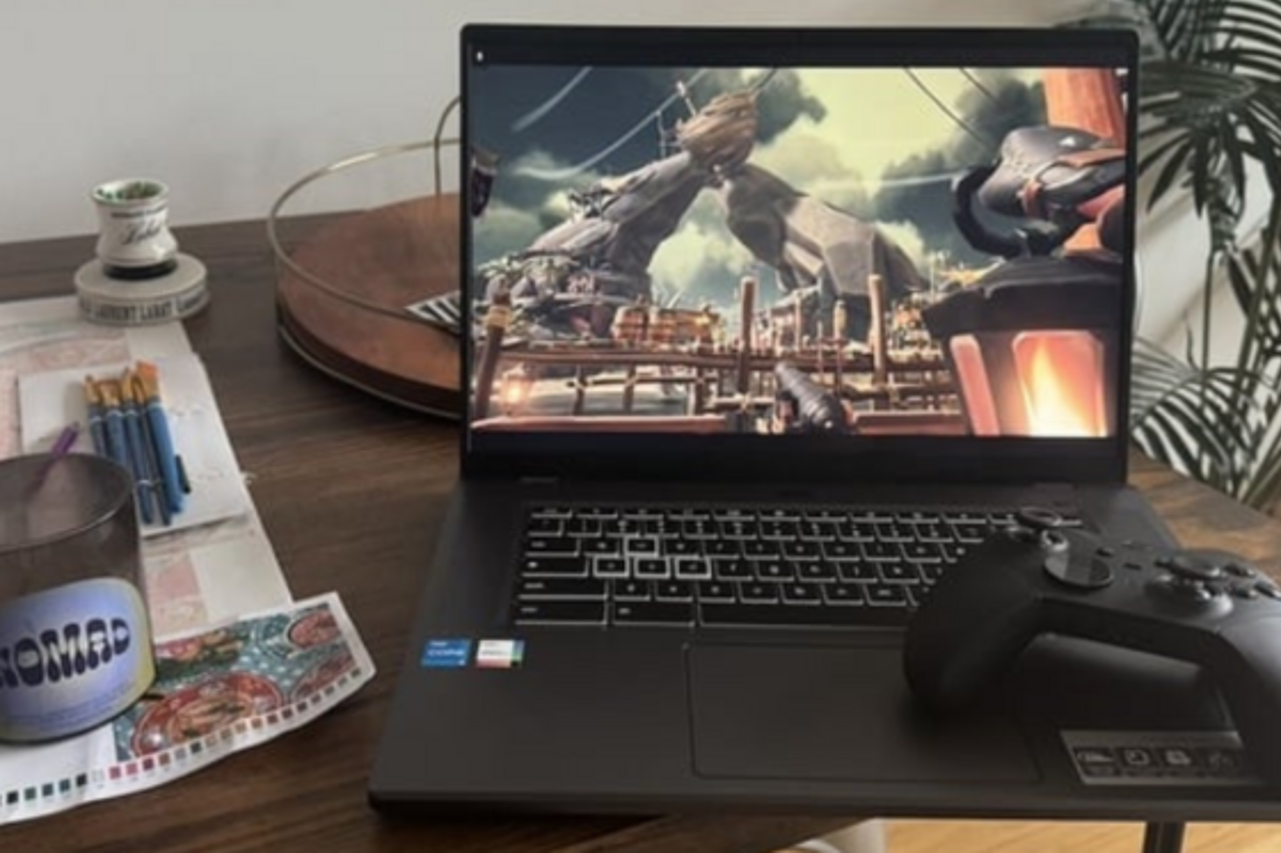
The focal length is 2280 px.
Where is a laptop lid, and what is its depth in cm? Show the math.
Pixel: (799, 254)
Edges: (465, 250), (1128, 254)
Apparent span = √((1128 − 465)² + (254 − 250)²) = 663 px
True span ≈ 31.2 cm
Distance = focal length × true span / apparent span = 2280 × 31.2 / 663 = 107.3 cm
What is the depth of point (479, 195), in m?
1.060
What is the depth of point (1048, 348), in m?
1.074
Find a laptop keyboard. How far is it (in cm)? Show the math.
Pixel: (737, 563)
Edges: (522, 572), (1076, 522)
Apparent span = √((1076 − 522)² + (572 − 522)²) = 556 px
True span ≈ 24.3 cm
Distance = focal length × true span / apparent span = 2280 × 24.3 / 556 = 99.6 cm
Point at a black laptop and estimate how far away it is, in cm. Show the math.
Pixel: (767, 410)
Edges: (595, 808), (932, 33)
Apparent span = √((932 − 595)² + (808 − 33)²) = 845 px
True span ≈ 39.4 cm
Distance = focal length × true span / apparent span = 2280 × 39.4 / 845 = 106.3 cm
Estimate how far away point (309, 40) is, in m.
1.355
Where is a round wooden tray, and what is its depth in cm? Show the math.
Pixel: (374, 300)
Edges: (355, 213), (401, 403)
Apparent span = √((401 − 355)² + (403 − 213)²) = 195 px
True span ≈ 10.3 cm
Distance = focal length × true span / apparent span = 2280 × 10.3 / 195 = 120.4 cm
